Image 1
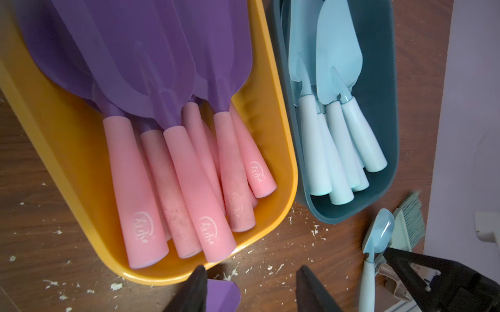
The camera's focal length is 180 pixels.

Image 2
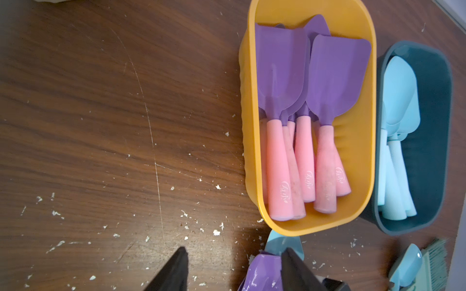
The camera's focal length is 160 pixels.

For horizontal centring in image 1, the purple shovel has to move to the right.
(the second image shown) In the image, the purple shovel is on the right.
